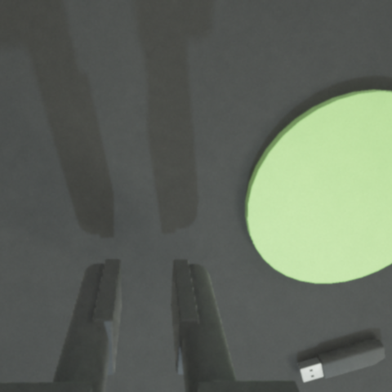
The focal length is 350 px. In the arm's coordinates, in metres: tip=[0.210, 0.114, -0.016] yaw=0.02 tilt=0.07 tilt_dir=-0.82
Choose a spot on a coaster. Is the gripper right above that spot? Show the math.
Coaster: at (340, 189)
Going straight down, the gripper lands at: (144, 257)
Gap right in the picture ≈ 0.084 m
Gap up in the picture ≈ 0.036 m
Picture right, in the arm's axes = (cos(yaw), sin(yaw)) = (cos(0.02), sin(0.02)) = (1.000, 0.020)
Picture up, in the arm's axes = (-sin(yaw), cos(yaw)) = (-0.020, 1.000)
Move = gap right × picture right + gap up × picture up = 0.084 × (1.000, 0.020) + 0.036 × (-0.020, 1.000) = (0.083, 0.038) m
New position = tip + move = (0.210, 0.114) + (0.083, 0.038) = (0.293, 0.152) m
Length of the move = √(0.083² + 0.038²) = 0.091 m
Lined up (within 0.02 m)? 0.091 ≥ 0.02, so no
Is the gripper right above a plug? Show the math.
Plug: at (342, 360)
Going straight down, the gripper lands at: (144, 257)
Gap right in the picture ≈ 0.110 m
Gap up in the picture ≈ -0.067 m
Picture right, in the arm's axes = (cos(yaw), sin(yaw)) = (cos(0.02), sin(0.02)) = (1.000, 0.020)
Picture up, in the arm's axes = (-sin(yaw), cos(yaw)) = (-0.020, 1.000)
Move = gap right × picture right + gap up × picture up = 0.110 × (1.000, 0.020) + (-0.067) × (-0.020, 1.000) = (0.111, -0.065) m
New position = tip + move = (0.210, 0.114) + (0.111, -0.065) = (0.321, 0.049) m
Length of the move = √(0.111² + (-0.065)²) = 0.129 m
Lined up (within 0.02 m)? 0.129 ≥ 0.02, so no
